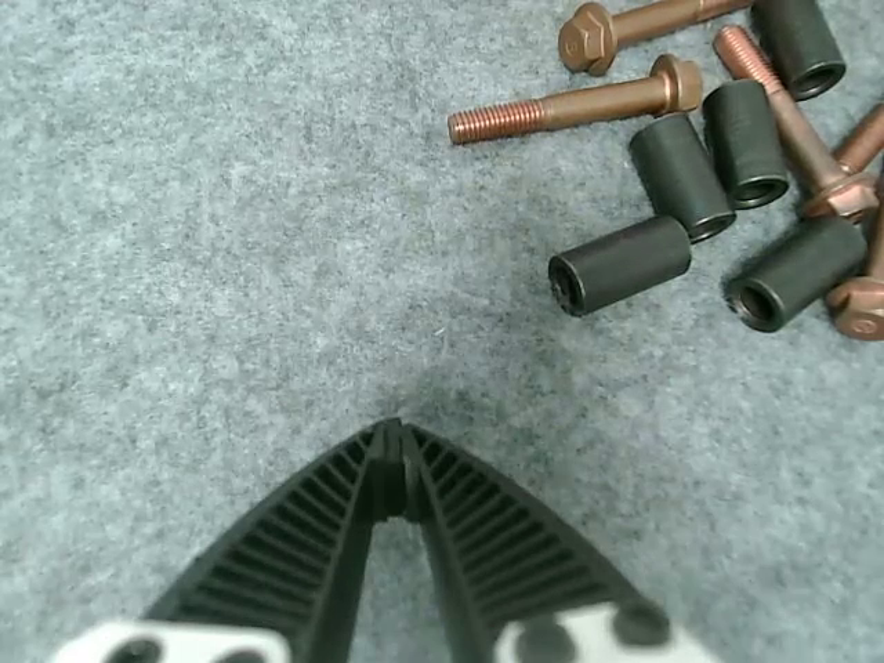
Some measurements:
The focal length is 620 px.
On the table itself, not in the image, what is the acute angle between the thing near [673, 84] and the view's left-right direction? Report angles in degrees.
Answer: About 8°
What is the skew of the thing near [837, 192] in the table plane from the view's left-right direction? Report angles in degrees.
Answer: About 75°
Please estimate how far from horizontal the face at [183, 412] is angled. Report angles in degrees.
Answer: About 0°
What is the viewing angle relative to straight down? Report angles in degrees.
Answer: About 19°
